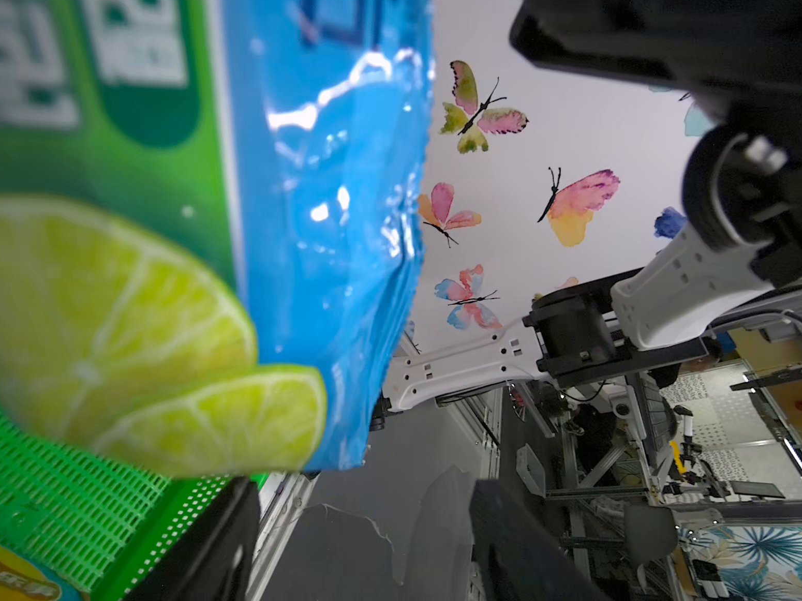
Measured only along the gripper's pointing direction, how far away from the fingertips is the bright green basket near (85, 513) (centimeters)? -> 13.8 centimeters
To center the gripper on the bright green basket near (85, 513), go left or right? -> Left
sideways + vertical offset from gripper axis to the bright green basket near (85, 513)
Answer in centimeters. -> Left 25.5 centimeters, down 22.1 centimeters
